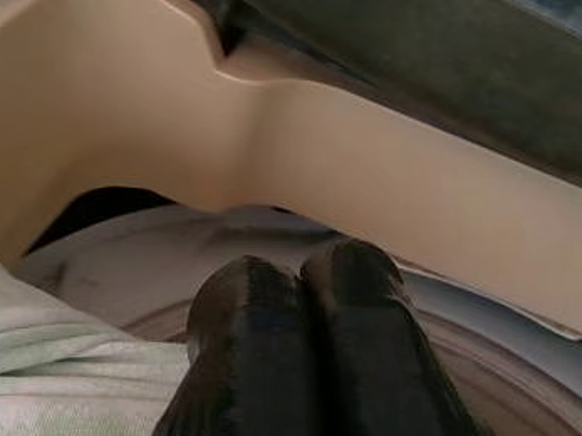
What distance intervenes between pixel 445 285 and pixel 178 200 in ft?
0.466

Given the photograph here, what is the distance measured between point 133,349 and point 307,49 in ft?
0.597

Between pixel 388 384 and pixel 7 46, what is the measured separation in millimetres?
172

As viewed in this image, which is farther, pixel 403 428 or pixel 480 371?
pixel 480 371

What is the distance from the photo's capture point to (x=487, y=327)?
1.159ft

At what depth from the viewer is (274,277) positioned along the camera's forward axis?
0.274 ft

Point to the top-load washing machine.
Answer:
(126, 57)

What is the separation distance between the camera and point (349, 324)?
71mm

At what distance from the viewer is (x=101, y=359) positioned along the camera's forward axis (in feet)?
0.325

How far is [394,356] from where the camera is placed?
0.220 ft

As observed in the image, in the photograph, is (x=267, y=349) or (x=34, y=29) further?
(x=34, y=29)

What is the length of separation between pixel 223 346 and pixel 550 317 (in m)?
0.264

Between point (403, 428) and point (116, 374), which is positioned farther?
point (116, 374)

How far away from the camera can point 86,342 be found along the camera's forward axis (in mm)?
99

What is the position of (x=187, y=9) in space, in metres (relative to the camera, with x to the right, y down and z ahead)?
(-0.036, -0.072, 0.233)

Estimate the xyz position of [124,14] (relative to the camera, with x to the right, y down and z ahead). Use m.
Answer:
(-0.057, -0.070, 0.230)

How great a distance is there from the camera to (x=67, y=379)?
0.095 metres

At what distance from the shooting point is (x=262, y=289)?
0.258ft
